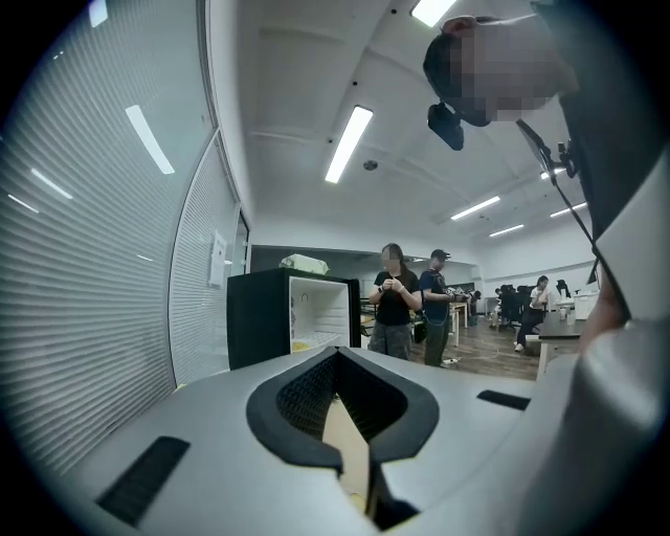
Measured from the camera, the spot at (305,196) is 3218 mm away.
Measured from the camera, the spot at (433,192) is 3408 mm away.
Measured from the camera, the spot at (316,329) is 783 mm away.
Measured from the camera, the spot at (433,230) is 4297 mm away.
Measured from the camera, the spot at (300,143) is 2211 mm away.
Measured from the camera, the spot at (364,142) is 2285 mm away.
